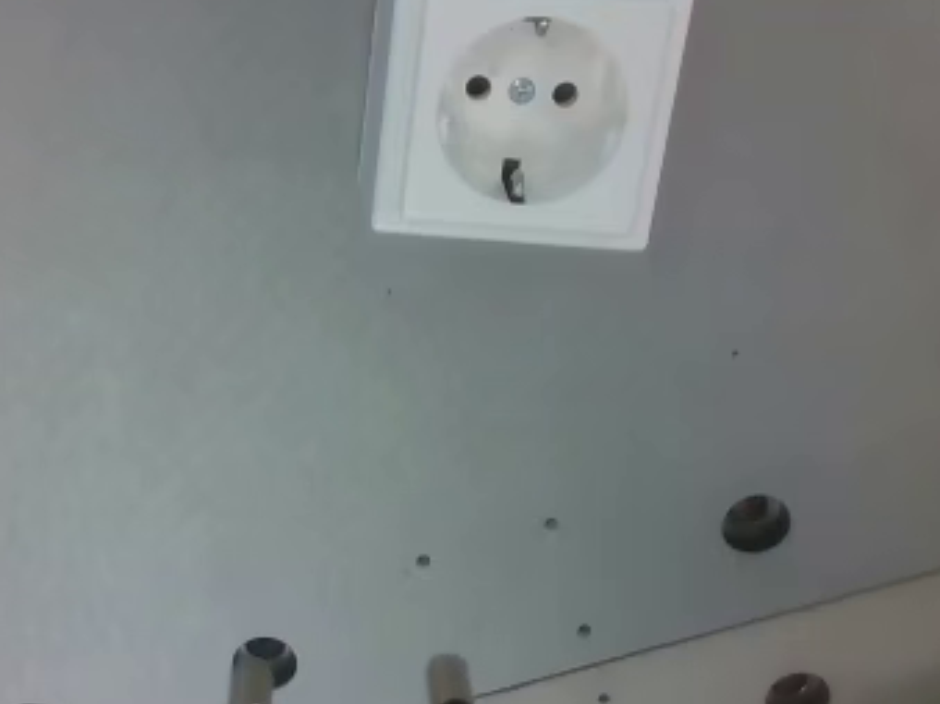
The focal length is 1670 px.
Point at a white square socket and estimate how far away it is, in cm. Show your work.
Position in the image: (528, 31)
Edges: (373, 64), (673, 94)
Size in the image = sqrt((673 - 373)**2 + (94 - 64)**2) = 301 px
Real size ~ 6.2 cm
Depth = focal length * real size / size in the image = 1670 * 6.2 / 301 = 34.4 cm
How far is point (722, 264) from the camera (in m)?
0.42
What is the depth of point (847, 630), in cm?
46.9
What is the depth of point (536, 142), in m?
0.36
